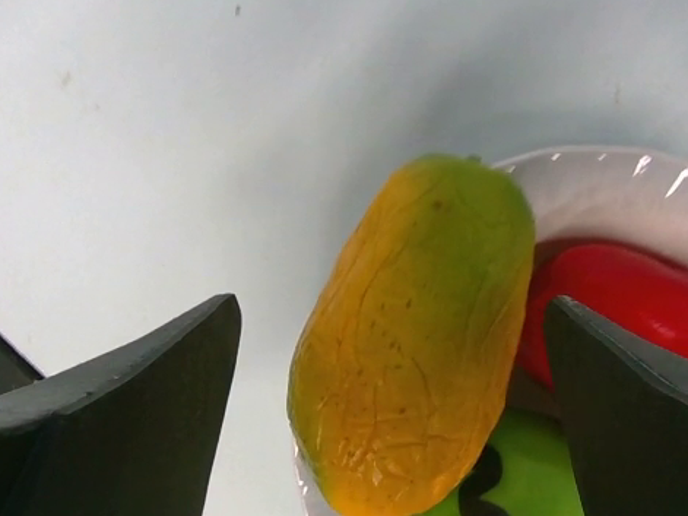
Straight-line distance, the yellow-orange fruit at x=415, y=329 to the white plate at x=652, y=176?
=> I'd say 0.106 m.
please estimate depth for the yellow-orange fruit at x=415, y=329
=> About 0.143 m from the camera.
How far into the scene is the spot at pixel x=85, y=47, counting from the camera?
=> I'd say 0.226 m.
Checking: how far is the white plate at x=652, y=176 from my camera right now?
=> Roughly 0.186 m.
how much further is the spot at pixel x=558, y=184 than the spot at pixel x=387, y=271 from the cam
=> Close to 0.044 m.
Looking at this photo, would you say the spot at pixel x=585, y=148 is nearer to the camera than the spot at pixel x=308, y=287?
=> yep
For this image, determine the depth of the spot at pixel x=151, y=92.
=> Estimated at 0.227 m.
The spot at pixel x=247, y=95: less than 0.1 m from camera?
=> nope
